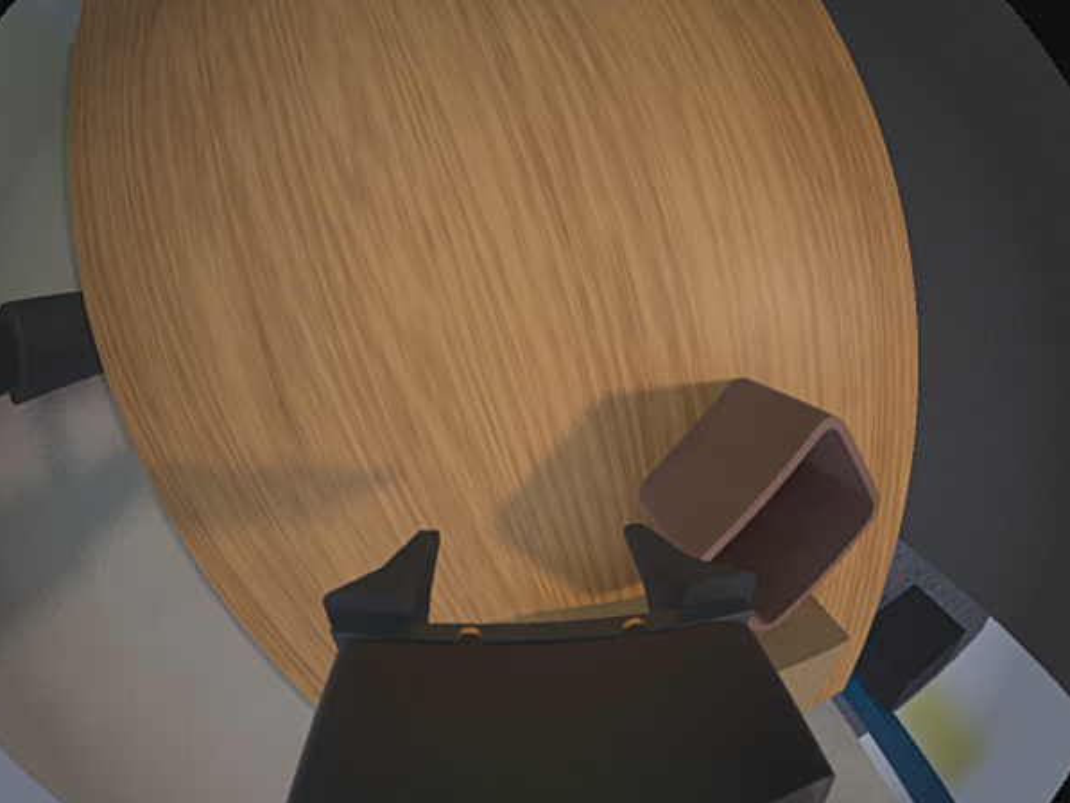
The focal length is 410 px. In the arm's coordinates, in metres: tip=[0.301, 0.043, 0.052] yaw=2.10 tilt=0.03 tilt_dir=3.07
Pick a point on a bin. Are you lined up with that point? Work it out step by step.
Bin: at (744, 475)
Going straight down, the gripper lands at: (518, 444)
Gap right in the picture ≈ 0.094 m
Gap up in the picture ≈ 0.006 m (as if seen from straight overhead; perspective puts the point's pixel below the landing spot)
Picture right, in the arm's axes = (cos(yaw), sin(yaw)) = (cos(2.10), sin(2.10)) = (-0.505, 0.863)
Picture up, in the arm's axes = (-sin(yaw), cos(yaw)) = (-0.863, -0.505)
Move = gap right × picture right + gap up × picture up = 0.094 × (-0.505, 0.863) + 0.006 × (-0.863, -0.505) = (-0.053, 0.078) m
Goal = tip + move = (0.301, 0.043) + (-0.053, 0.078) = (0.248, 0.121) m
Length of the move = √((-0.053)² + 0.078²) = 0.094 m
Lined up (within 0.02 m)? 0.094 ≥ 0.02, so no
